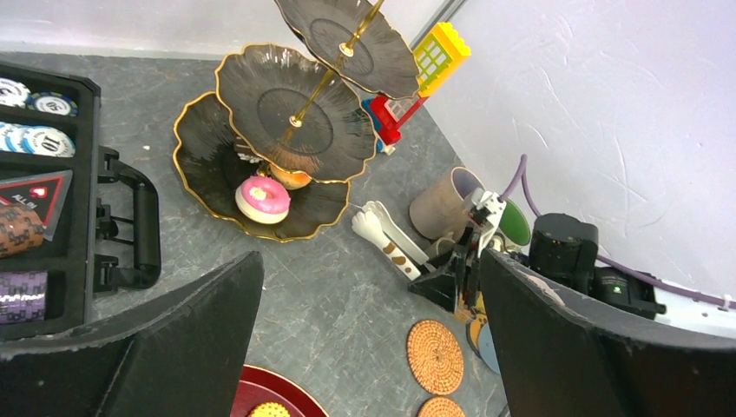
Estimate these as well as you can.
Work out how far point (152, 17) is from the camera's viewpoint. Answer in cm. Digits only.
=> 51.8
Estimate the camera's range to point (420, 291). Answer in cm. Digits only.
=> 53.7
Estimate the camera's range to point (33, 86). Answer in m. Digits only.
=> 0.384
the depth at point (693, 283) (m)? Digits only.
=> 0.681
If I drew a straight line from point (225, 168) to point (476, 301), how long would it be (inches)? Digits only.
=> 15.0
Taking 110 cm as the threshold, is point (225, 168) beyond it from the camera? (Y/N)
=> N.
